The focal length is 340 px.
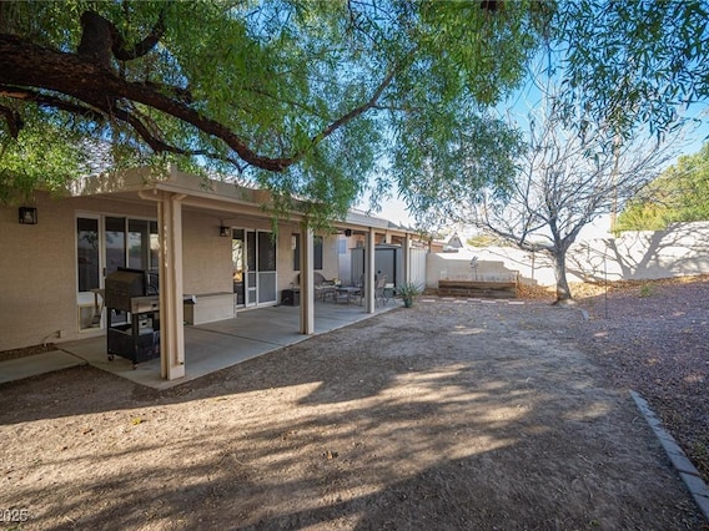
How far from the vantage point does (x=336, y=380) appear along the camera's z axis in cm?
440

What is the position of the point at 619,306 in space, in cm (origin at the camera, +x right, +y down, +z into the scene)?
(725, 111, 915)

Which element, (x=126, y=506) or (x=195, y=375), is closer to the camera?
(x=126, y=506)

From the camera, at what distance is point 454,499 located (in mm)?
2247

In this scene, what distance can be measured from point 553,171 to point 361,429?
32.3ft

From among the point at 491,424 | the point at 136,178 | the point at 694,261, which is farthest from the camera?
the point at 694,261

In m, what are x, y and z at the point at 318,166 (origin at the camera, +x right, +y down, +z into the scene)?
(-0.50, -1.39, 4.73)

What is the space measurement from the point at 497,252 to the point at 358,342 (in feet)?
32.7

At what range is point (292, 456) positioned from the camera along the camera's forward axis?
9.00 ft

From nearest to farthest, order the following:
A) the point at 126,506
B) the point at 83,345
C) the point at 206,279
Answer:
the point at 126,506
the point at 83,345
the point at 206,279

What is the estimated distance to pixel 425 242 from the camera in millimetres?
15569

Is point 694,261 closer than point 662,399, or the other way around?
point 662,399

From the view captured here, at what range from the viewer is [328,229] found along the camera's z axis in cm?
582

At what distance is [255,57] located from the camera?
266 cm

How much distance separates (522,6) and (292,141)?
2.13m

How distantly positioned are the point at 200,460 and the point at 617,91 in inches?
165

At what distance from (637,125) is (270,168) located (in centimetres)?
326

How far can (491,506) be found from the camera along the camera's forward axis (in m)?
2.17

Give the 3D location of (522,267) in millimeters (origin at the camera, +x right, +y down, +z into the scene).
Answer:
(6922, 79, 13845)

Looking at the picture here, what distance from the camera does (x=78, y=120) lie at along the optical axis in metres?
4.57

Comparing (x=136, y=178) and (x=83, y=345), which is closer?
(x=136, y=178)

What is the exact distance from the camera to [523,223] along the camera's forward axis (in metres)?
10.8

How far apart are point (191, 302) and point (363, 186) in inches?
138
